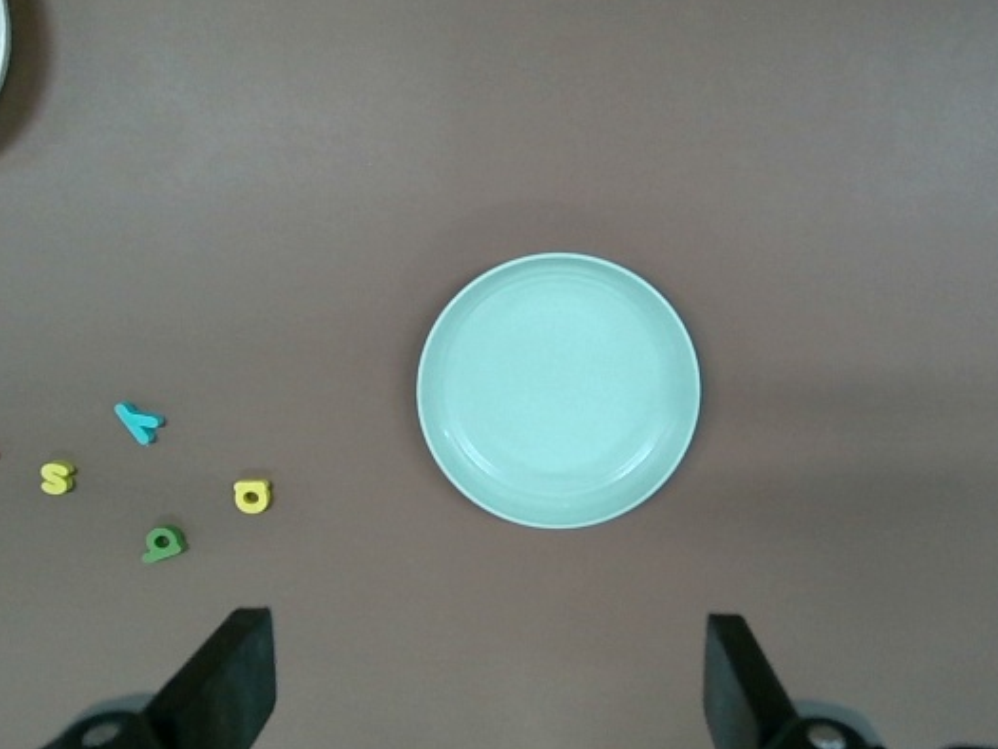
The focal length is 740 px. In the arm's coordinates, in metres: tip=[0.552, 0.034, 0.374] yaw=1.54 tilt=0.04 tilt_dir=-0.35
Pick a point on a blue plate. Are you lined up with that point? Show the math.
Blue plate: at (559, 373)
Where the gripper would land: (531, 364)
Error right in the image ≈ 0.020 m
Error up in the image ≈ -0.006 m
Image right, in the arm's axes = (cos(yaw), sin(yaw)) = (cos(1.54), sin(1.54)) = (0.031, 1.000)
Image up, in the arm's axes = (-sin(yaw), cos(yaw)) = (-1.000, 0.031)
Move = error right · image right + error up · image up = 0.020 · (0.031, 1.000) + (-0.006) · (-1.000, 0.031) = (0.007, 0.020) m
Target = tip + move = (0.552, 0.034) + (0.007, 0.020) = (0.559, 0.054) m
Distance to move = √(0.007² + 0.020²) = 0.021 m
Lined up (within 0.02 m)? 0.021 ≥ 0.02, so no
